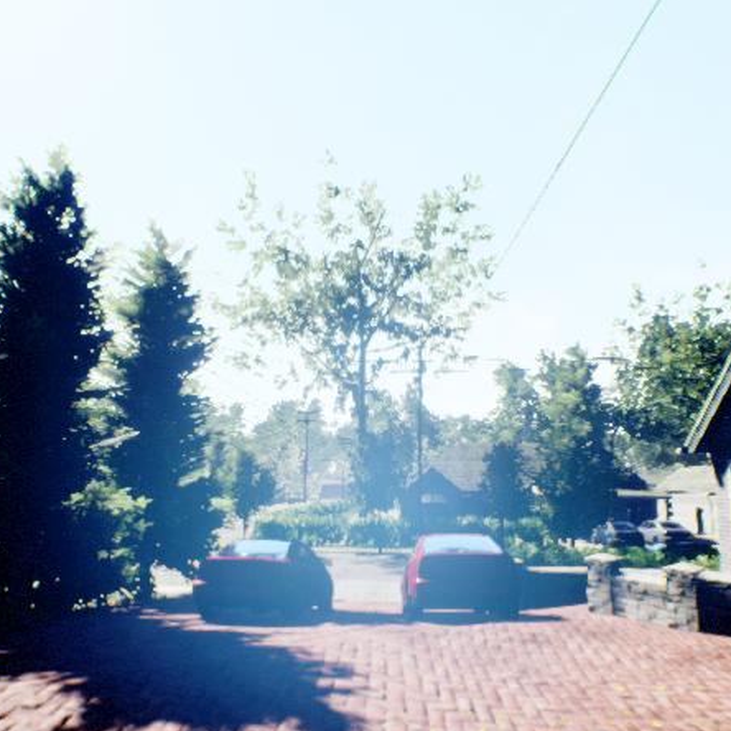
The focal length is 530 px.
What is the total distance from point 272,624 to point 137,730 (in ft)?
15.9

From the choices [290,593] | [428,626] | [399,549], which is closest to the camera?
[428,626]

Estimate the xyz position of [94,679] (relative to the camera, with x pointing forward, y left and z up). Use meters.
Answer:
(5.46, 2.95, -3.43)

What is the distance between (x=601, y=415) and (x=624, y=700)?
75418 mm

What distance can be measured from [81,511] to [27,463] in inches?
88.7

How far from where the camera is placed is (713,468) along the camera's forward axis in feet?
44.8

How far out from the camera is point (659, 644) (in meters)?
6.52

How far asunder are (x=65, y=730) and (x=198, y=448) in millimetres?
13873

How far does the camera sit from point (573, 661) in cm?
591

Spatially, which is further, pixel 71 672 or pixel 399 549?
pixel 399 549

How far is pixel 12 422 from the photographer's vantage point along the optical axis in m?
11.2

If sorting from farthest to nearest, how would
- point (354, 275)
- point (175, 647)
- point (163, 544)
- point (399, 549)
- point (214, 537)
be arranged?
point (354, 275), point (399, 549), point (214, 537), point (163, 544), point (175, 647)

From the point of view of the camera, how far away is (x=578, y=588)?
42.9 feet

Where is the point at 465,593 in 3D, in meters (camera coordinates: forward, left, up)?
(8.35, -1.66, -3.81)

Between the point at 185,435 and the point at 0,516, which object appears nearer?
the point at 0,516

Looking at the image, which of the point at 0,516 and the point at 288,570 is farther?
the point at 0,516

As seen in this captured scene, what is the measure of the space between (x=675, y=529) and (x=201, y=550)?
2959 centimetres

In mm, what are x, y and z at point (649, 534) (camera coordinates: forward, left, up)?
(33091, -18627, -11137)

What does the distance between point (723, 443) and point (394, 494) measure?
1989 centimetres

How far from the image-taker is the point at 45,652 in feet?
22.8

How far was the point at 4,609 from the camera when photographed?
32.2ft

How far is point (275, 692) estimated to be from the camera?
505cm

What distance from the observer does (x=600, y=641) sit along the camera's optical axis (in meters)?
6.72
